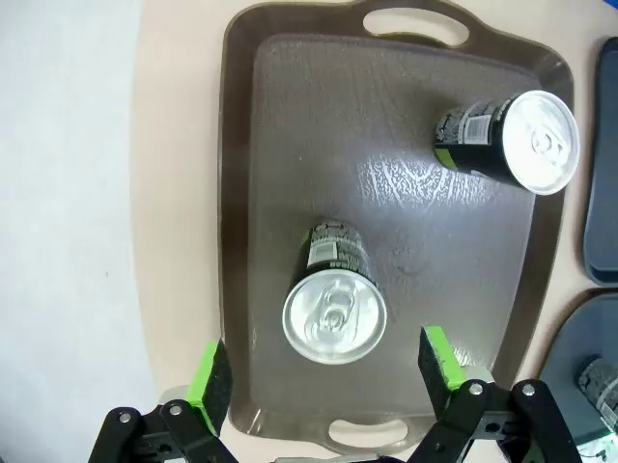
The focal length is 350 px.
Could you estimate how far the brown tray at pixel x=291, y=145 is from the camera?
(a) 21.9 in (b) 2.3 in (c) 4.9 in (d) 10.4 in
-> d
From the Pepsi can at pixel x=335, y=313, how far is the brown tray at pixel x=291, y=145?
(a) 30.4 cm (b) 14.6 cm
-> b
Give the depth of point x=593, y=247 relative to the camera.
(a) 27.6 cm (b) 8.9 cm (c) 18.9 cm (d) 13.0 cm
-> a
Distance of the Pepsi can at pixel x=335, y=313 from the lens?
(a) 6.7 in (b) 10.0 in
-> a
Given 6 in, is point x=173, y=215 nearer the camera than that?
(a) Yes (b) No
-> b
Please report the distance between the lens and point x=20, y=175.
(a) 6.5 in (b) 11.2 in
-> b
